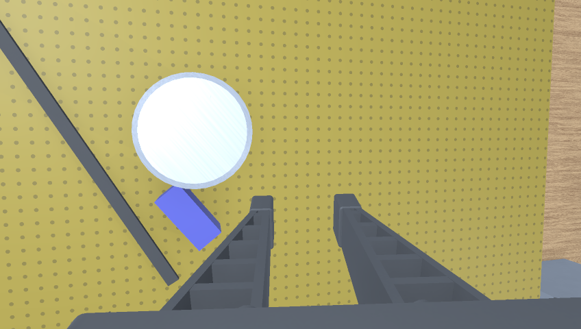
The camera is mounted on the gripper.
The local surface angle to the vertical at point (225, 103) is 90 deg.
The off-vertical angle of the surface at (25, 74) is 90 deg.
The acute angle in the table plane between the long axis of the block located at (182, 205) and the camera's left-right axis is 51 deg.
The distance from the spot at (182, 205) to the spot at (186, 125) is 10 centimetres.
